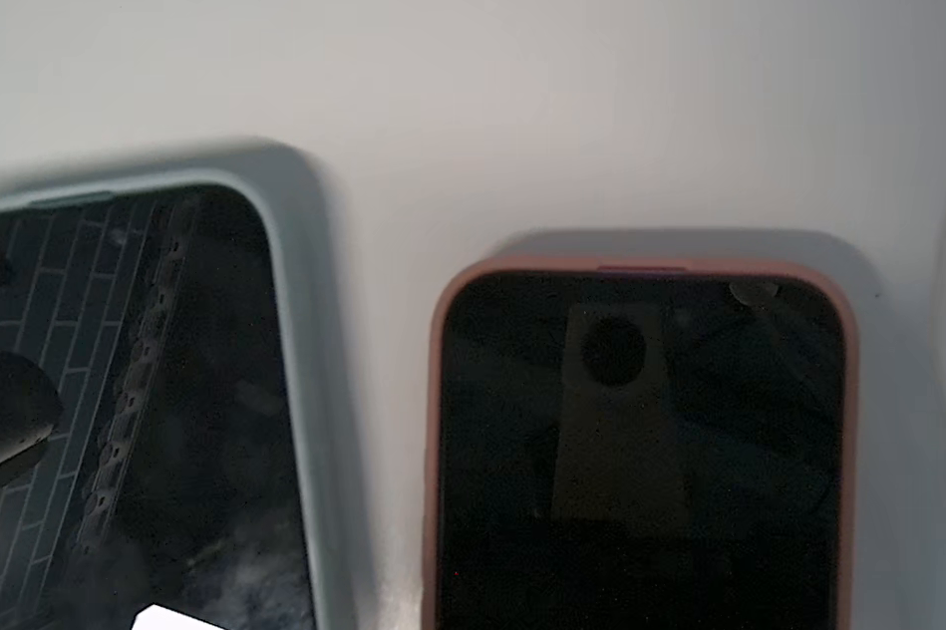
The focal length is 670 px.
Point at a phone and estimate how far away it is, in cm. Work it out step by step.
Pixel: (644, 396)
Edges: (425, 596), (844, 605)
Span in the image = √((844 - 425)² + (605 - 596)²) = 419 px
Real span ≈ 7.3 cm
Depth = focal length · real span / span in the image = 670 · 7.3 / 419 = 11.7 cm
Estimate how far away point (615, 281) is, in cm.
11.8
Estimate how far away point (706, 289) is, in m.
0.116
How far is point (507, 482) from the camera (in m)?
0.119
